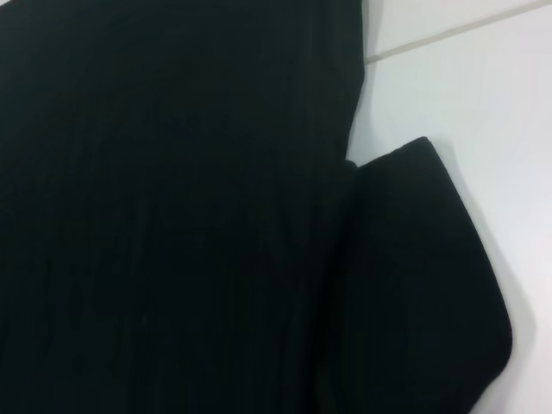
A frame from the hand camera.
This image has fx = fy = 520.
Prompt: Give the depth of the spot at (97, 38) relative to the camera. Give it in millimetres.
Response: 500

Prompt: Need depth of the spot at (366, 400) from the camera. Give it in millimetres.
Response: 230

Prompt: Give me the difference in range between the spot at (149, 75) and the spot at (249, 360), the first being farther. Give it in millimetres.
Response: 167

Prompt: What's the spatial distance between the spot at (97, 38) and the spot at (366, 400)? Give it in millimetres.
Response: 421

Prompt: Camera distance of the spot at (451, 382)? Give it in millimetres.
Response: 218

Prompt: Estimate the camera's range to the spot at (479, 306). Give it in millimetres.
Response: 225

Prompt: How far from the camera would you say the spot at (487, 241) is? Give it in millimetres.
Response: 234

